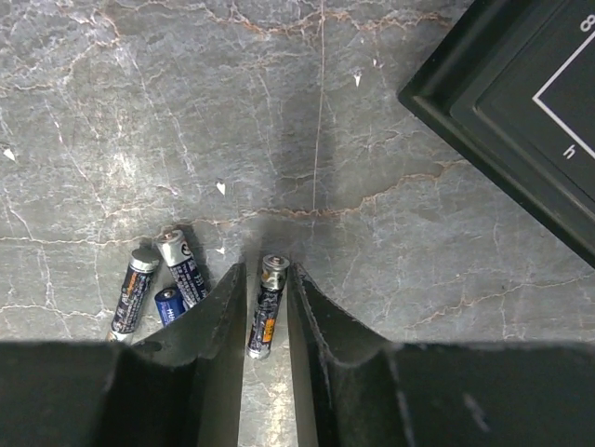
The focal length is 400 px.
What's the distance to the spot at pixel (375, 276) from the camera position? Its depth is about 15.8 cm.
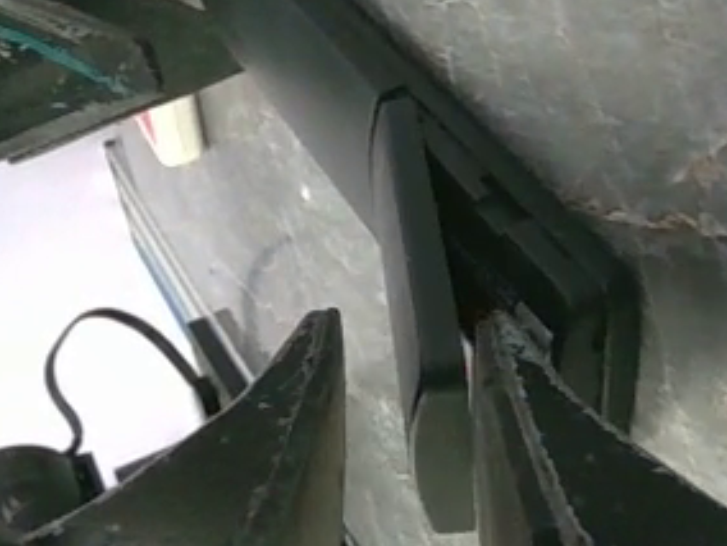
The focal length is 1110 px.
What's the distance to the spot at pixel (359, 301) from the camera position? Its depth is about 27.6 cm.
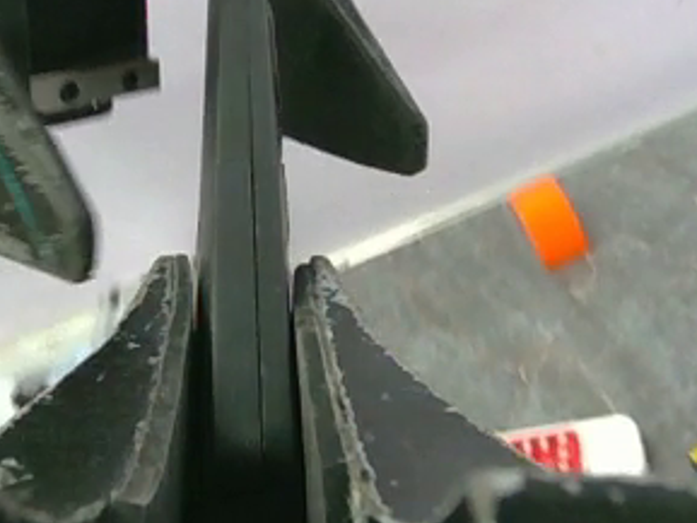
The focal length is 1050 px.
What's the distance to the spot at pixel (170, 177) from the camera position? Its depth is about 83.1 cm.
